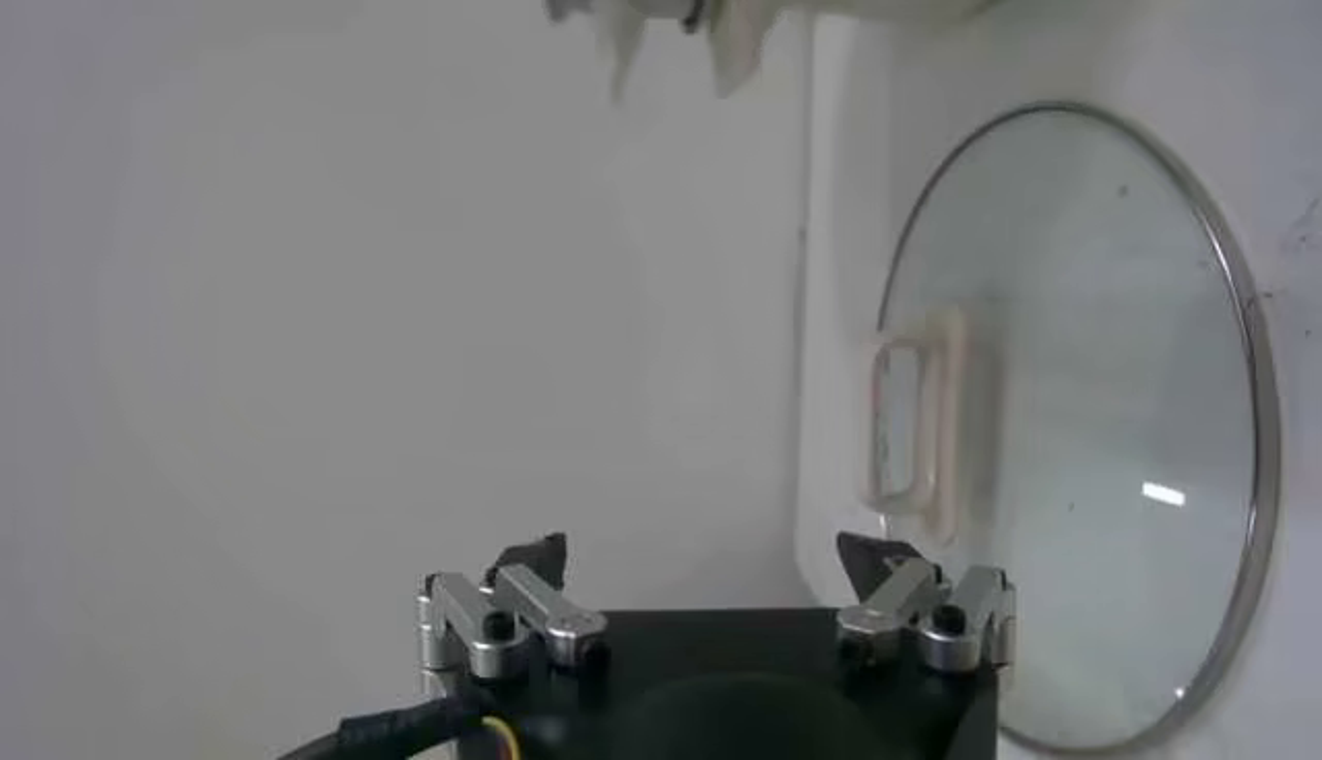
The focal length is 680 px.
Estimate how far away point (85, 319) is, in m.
0.607
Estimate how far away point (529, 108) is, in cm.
61.1
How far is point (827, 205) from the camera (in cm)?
58.7
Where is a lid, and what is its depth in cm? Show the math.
Location: (1104, 434)
Edge pixels: (880, 426), (1277, 426)
Span in the image = 1277 − 880 = 397 px
True span ≈ 16.7 cm
Depth = focal length × true span ÷ span in the image = 680 × 16.7 ÷ 397 = 28.6 cm
